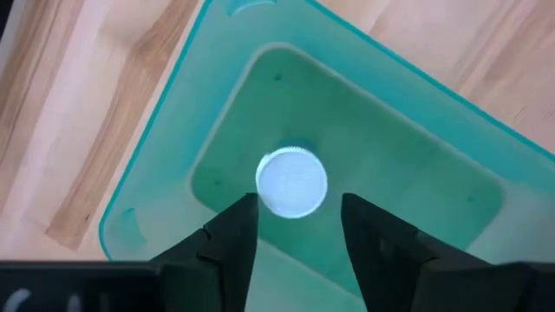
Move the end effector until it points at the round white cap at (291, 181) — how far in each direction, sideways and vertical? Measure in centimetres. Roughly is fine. Left: 1 centimetre, up: 1 centimetre
